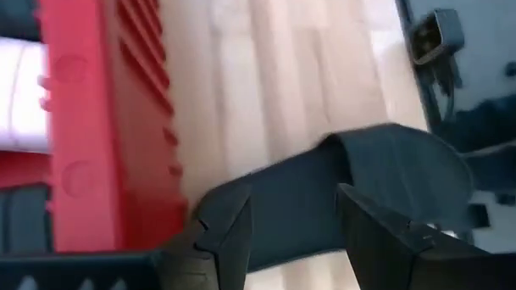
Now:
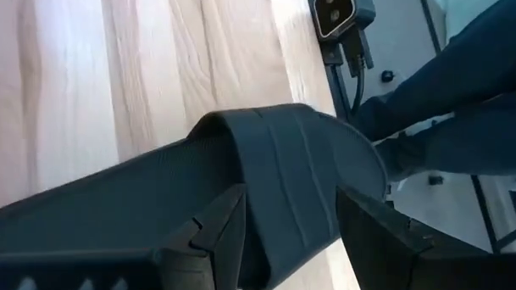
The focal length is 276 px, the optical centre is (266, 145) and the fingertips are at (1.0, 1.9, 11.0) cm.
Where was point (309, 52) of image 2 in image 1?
[403, 76]
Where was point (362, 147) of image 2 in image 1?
[447, 157]
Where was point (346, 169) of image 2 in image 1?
[435, 176]
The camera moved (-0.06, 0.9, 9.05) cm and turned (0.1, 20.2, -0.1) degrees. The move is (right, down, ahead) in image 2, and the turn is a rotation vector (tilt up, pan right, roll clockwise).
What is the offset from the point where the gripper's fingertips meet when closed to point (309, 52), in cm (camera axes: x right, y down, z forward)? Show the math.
Same point in image 1: (403, 76)
Lens distortion: small
With the camera's turn undone = (403, 76) rotated by (-0.1, -20.2, 0.1) degrees = (296, 83)
Parallax in y = 83 − 52 = 31 px
Pixels from centre = 83 − 145 = -62 px
Depth = (focal length × move down − pixels from centre × move ahead) ÷ parallax = (276 × 0.9 − (-62) × 9.05) ÷ 31 = (248.4 − (-561.1)) ÷ 31 = 809.5 ÷ 31 = 26.1 cm
Right of the camera = (x − centre x) × depth ÷ focal length = (309 − 266) × 26.1 ÷ 276 = 4.1 cm
Down from the camera = (y − centre y) × depth ÷ focal length = (52 − 145) × 26.1 ÷ 276 = -8.8 cm
Offset = (right, down, depth) − fingertips = (4.1, -8.8, 26.1) − (1.0, 1.9, 11.0) = (3.1, -10.7, 15.1) cm
Would closing now pinch that exact spot? no
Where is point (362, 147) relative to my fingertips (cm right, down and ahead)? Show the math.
Same point in image 1: (447, 157)
Lens distortion: small, but the shift is too small to rely on once the turn is undone
Depth by eye ≈ 20.6 cm
Right of the camera = (x − centre x) × depth ÷ focal length = (362 − 266) × 20.6 ÷ 276 = 7.2 cm
Down from the camera = (y − centre y) × depth ÷ focal length = (147 − 145) × 20.6 ÷ 276 = 0.1 cm
Offset = (right, down, depth) − fingertips = (7.2, 0.1, 20.6) − (1.0, 1.9, 11.0) = (6.2, -1.8, 9.6) cm
Would closing now pinch that exact spot? no
